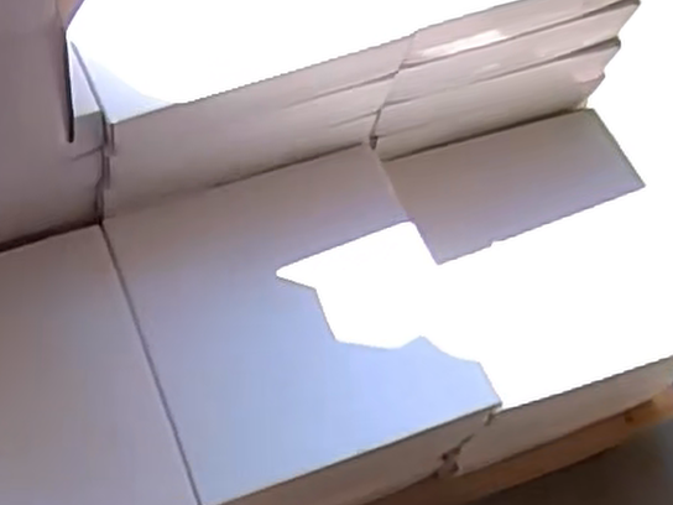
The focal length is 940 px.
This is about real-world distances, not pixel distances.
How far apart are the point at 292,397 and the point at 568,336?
341 millimetres

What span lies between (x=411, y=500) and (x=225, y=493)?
0.397 meters

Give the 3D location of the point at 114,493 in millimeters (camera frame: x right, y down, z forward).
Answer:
(-203, 218, 845)

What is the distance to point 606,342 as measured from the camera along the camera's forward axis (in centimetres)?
111.1

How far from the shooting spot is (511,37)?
1.063 metres

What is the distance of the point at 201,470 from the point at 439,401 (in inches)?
9.54

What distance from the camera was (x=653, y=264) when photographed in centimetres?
115.9

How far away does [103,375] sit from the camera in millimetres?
891

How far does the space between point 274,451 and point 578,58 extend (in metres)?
0.605

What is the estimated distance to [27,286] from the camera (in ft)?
2.974

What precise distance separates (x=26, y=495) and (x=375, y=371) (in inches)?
14.10

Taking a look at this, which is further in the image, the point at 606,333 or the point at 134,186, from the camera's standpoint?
the point at 606,333

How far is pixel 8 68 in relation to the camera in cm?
69.4

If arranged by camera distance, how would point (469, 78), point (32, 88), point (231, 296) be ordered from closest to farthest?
point (32, 88) → point (231, 296) → point (469, 78)

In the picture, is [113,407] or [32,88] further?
[113,407]

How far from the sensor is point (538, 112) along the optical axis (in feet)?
4.075

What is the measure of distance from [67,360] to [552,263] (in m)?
0.549

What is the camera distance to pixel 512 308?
106.7 cm

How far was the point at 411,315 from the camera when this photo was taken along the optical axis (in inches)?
39.26

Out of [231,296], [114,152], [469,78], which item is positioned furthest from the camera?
[469,78]

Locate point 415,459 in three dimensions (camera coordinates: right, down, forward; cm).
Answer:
(8.4, 23.6, 113.2)

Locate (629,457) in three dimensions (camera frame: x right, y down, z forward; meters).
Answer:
(0.426, 0.303, 1.532)

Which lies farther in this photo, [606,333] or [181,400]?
[606,333]
